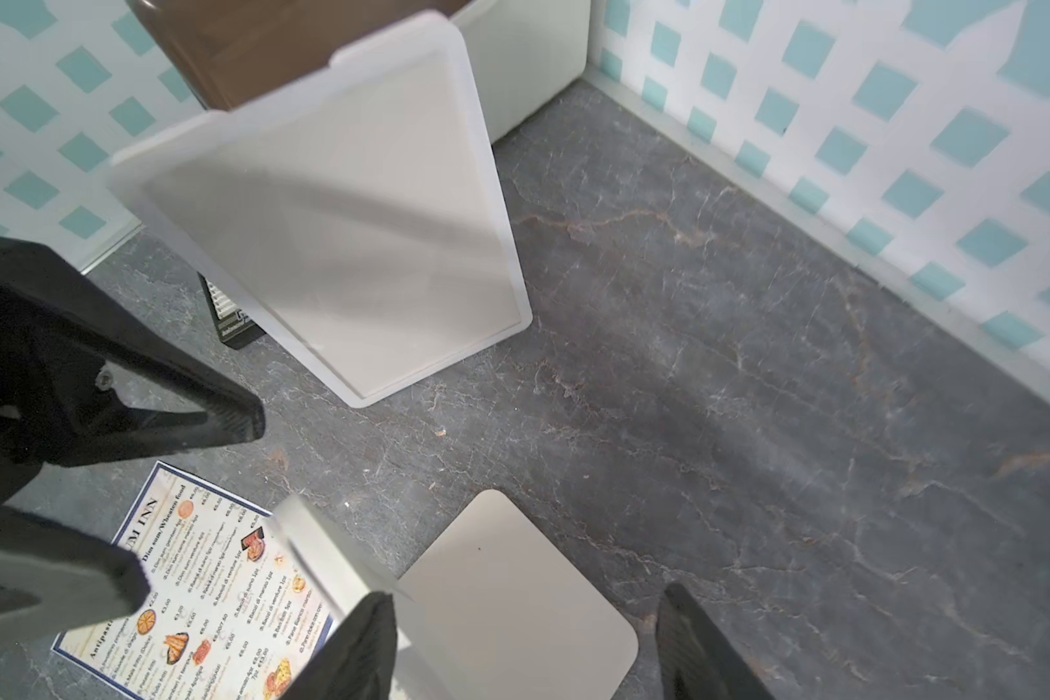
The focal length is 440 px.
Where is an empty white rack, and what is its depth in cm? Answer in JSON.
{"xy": [344, 222], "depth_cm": 23.9}
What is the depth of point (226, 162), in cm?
19.5
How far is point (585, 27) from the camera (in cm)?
40.7
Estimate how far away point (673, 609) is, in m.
0.088
